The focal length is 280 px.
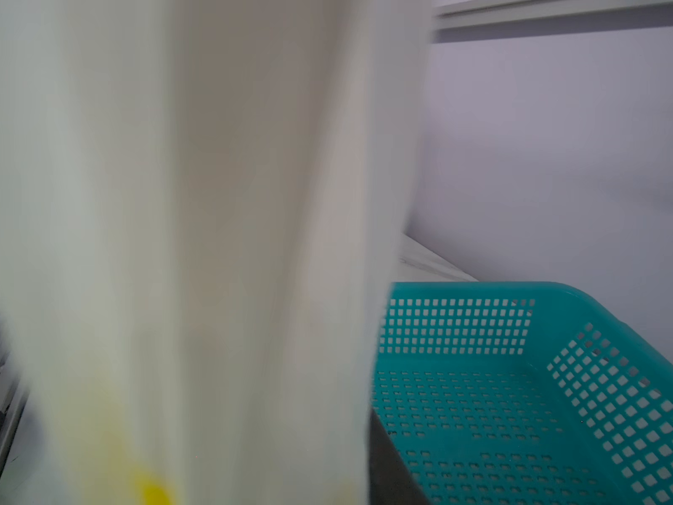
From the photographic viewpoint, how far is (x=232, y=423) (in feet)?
0.690

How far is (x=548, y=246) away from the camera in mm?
466

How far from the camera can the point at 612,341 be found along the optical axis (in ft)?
1.083

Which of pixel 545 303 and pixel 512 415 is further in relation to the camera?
pixel 545 303

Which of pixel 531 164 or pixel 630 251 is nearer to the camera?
pixel 630 251

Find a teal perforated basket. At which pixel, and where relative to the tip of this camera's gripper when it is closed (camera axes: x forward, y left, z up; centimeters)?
(518, 394), offset (28.3, -23.1, -11.3)

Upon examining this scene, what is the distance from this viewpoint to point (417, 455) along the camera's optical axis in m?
0.315

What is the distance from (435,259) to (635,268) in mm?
273

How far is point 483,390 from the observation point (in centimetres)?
37.9

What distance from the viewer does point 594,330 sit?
1.140 ft

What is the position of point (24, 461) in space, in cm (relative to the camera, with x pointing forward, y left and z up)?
(28.2, 34.5, -21.7)

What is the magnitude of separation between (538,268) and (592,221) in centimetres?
9.7

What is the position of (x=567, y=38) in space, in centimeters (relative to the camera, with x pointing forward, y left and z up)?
(37.9, -28.4, 24.9)

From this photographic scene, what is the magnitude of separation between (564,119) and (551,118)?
0.60 inches

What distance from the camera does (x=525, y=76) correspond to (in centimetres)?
42.6

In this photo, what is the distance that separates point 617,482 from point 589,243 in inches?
10.06

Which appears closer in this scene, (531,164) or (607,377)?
(607,377)

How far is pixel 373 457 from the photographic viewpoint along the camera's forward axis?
67 millimetres
